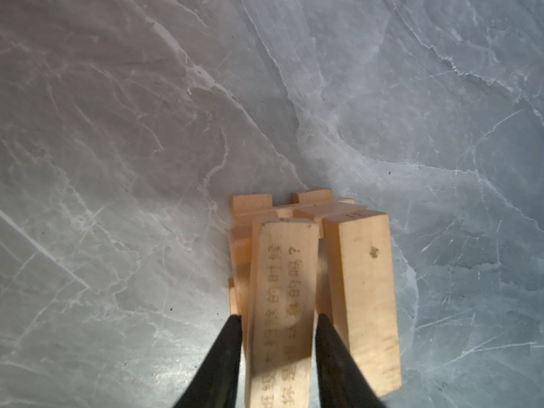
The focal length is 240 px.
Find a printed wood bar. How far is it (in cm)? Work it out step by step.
Location: (283, 268)
Opposite edges: (248, 312), (313, 315)
Size in the image = √((313 - 248)² + (315 - 312)²) = 65 px
Real size ≈ 2.2 cm
Distance = focal length × real size / size in the image = 240 × 2.2 / 65 = 8.1 cm
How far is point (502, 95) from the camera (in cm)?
21.6
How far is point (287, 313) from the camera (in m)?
0.08
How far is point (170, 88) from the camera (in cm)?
14.5
